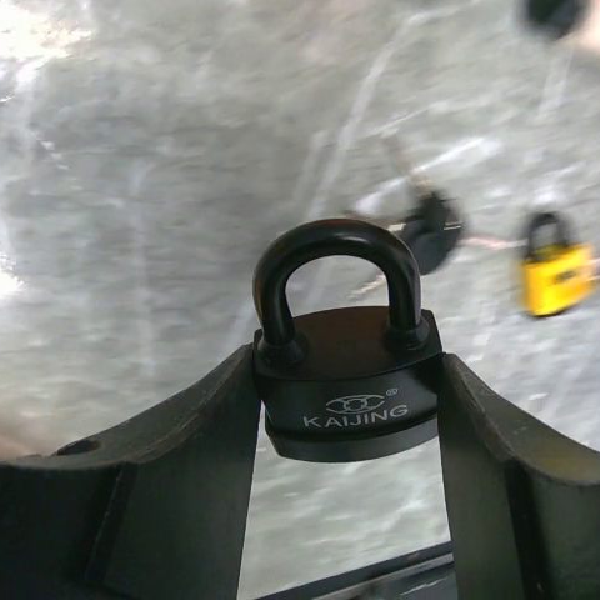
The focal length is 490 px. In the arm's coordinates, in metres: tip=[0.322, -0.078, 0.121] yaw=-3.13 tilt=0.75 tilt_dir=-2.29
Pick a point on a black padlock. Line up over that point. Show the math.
Black padlock: at (344, 375)
Spot straight below the gripper: (355, 361)
Gap right in the image: about -0.012 m
Gap up in the image: about 0.006 m (measured in the arm's xy plane; from this camera angle, the point appears below the landing spot)
Image right, in the arm's axes = (cos(yaw), sin(yaw)) = (cos(-3.13), sin(-3.13)) = (-1.000, -0.012)
Image up, in the arm's axes = (-sin(yaw), cos(yaw)) = (0.012, -1.000)
Move = gap right * image right + gap up * image up = -0.012 * (-1.000, -0.012) + 0.006 * (0.012, -1.000) = (0.012, -0.006) m
Target = tip + move = (0.322, -0.078) + (0.012, -0.006) = (0.334, -0.084) m
Length of the move = sqrt(0.012^2 + (-0.006)^2) = 0.013 m
Already lined up (within 0.02 m)? 0.013 < 0.02, so yes
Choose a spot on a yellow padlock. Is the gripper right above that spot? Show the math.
Yellow padlock: at (558, 268)
Spot straight below the gripper: (355, 361)
Gap right in the image: about 0.197 m
Gap up in the image: about -0.019 m (measured in the arm's xy plane; from this camera angle, the point appears above the landing spot)
Image right, in the arm's axes = (cos(yaw), sin(yaw)) = (cos(-3.13), sin(-3.13)) = (-1.000, -0.012)
Image up, in the arm's axes = (-sin(yaw), cos(yaw)) = (0.012, -1.000)
Move = gap right * image right + gap up * image up = 0.197 * (-1.000, -0.012) + (-0.019) * (0.012, -1.000) = (-0.197, 0.017) m
Target = tip + move = (0.322, -0.078) + (-0.197, 0.017) = (0.125, -0.061) m
Length of the move = sqrt((-0.197)^2 + 0.017^2) = 0.198 m
Lined up (within 0.02 m)? 0.198 >= 0.02, so no
